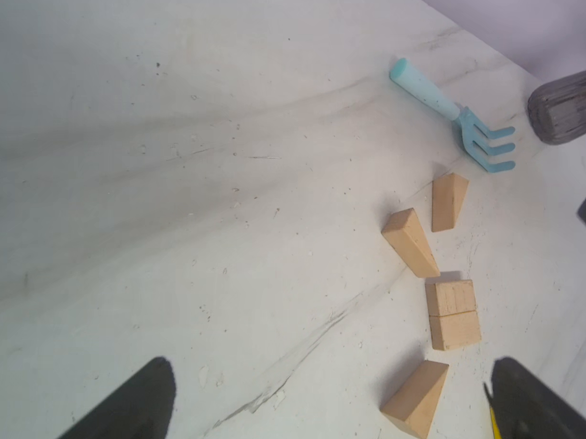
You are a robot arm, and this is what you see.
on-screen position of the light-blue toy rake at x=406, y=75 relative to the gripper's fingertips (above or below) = above
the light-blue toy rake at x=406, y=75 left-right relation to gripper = right
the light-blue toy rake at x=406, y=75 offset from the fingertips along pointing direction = 318 millimeters
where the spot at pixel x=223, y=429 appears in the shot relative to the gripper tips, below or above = below
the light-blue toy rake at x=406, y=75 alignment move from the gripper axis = 79 millimeters right / 35 millimeters up
